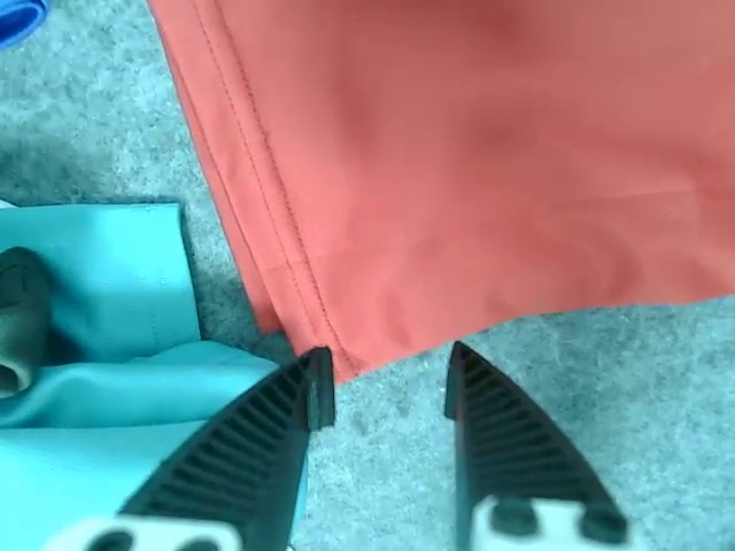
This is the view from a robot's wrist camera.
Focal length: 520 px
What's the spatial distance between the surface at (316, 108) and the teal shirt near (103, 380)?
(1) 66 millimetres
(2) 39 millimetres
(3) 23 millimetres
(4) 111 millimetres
(4) 111 millimetres

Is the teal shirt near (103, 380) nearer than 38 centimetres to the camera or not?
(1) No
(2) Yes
(2) Yes

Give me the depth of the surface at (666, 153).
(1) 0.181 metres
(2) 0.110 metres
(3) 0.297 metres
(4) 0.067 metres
(1) 0.181 metres

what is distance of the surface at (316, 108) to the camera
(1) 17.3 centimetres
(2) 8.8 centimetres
(1) 17.3 centimetres

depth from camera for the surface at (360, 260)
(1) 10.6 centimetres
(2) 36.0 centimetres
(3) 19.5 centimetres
(3) 19.5 centimetres

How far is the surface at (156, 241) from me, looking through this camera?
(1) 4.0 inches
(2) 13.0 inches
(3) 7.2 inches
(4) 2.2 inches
(3) 7.2 inches

